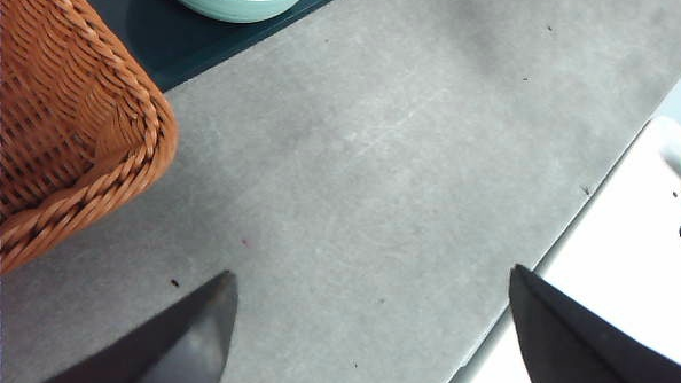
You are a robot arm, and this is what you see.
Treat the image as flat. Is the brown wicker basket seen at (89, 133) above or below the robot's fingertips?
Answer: The brown wicker basket seen at (89, 133) appears above the robot's fingertips in the image.
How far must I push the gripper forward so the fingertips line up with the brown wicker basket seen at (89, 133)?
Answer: Something like 0.160 m.
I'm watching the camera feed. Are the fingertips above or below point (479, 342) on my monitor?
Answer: In the photo, the fingertips are above point (479, 342).
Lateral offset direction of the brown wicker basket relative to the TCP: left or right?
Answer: The answer is left.
